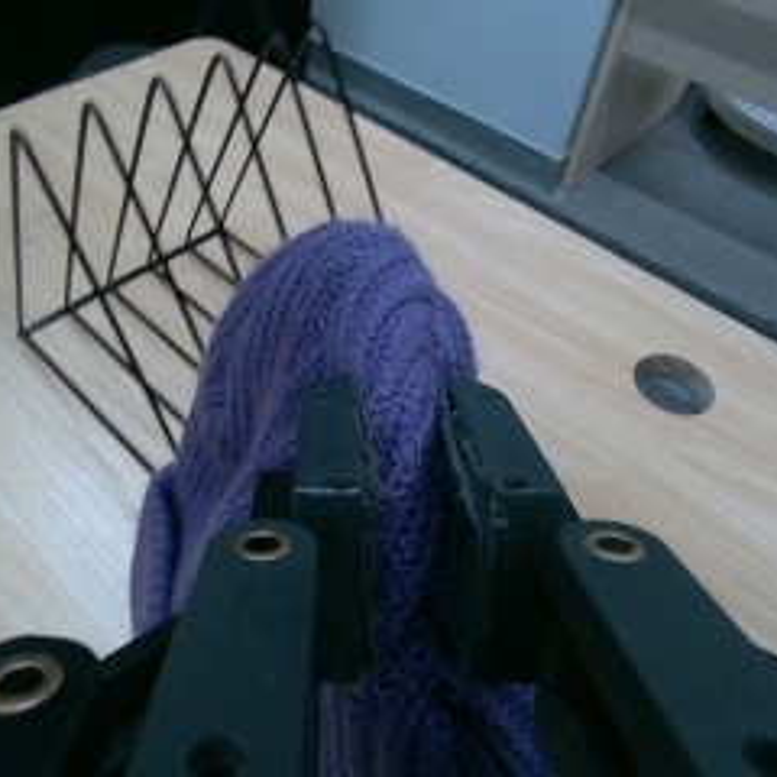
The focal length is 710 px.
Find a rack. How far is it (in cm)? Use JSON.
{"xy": [137, 250], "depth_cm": 48.4}
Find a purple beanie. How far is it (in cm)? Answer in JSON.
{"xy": [390, 328], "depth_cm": 12.0}
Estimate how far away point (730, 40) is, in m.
1.20
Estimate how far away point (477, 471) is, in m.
0.08
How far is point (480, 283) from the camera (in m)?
0.48
